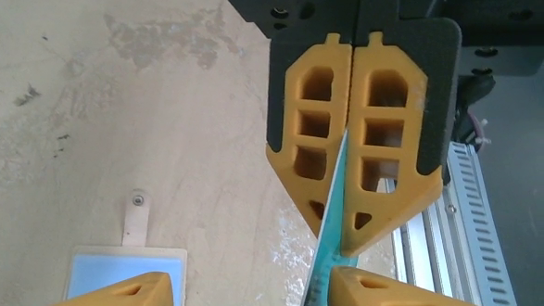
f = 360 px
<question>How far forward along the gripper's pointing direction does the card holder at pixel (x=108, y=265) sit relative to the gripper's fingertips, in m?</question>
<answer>0.183</answer>
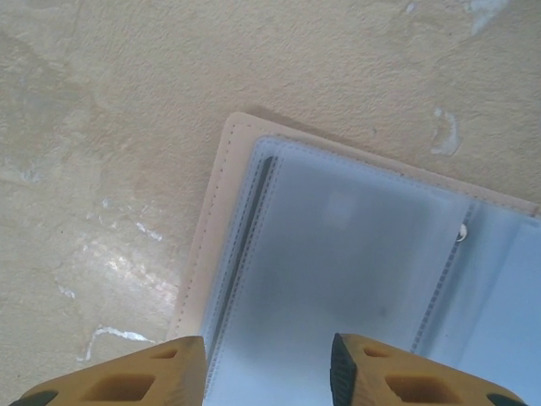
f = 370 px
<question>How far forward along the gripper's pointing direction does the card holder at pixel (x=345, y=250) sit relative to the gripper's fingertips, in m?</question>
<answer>0.034</answer>
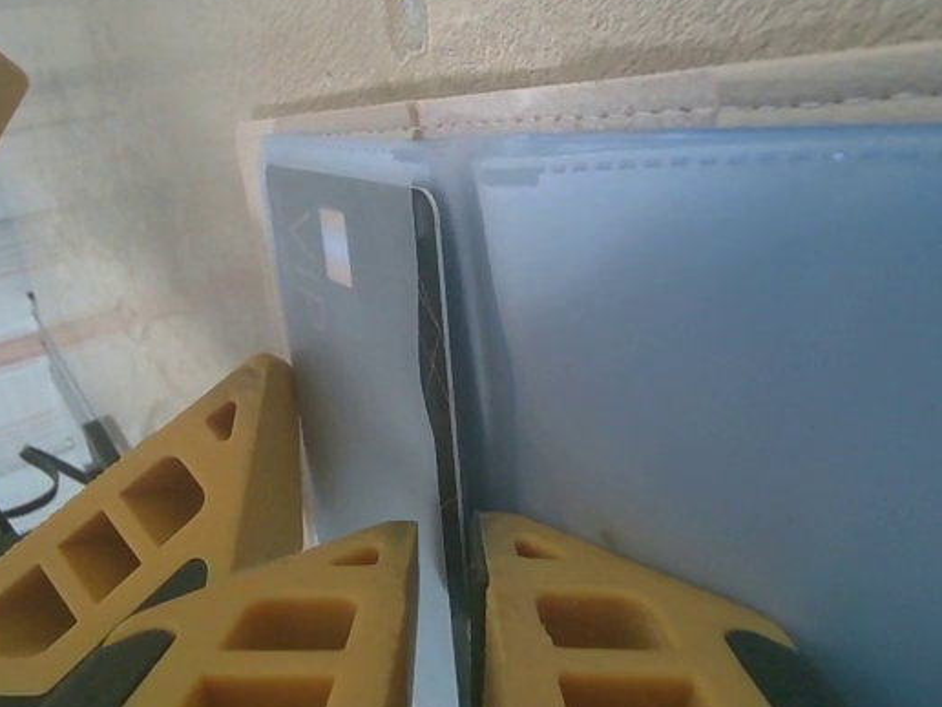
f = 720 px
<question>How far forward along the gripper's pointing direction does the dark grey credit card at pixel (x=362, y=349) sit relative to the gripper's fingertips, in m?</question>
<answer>0.025</answer>
